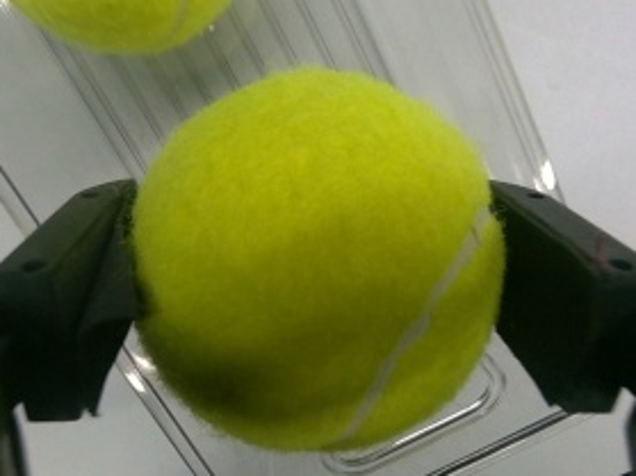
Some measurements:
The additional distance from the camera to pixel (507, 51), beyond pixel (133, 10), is 6.0 cm.
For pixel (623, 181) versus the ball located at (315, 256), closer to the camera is the ball located at (315, 256).
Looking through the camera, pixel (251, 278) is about 7.5 cm away.
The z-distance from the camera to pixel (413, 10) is 16.5 cm.
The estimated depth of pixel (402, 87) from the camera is 17.0 cm.
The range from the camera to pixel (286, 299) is 7.5 cm.
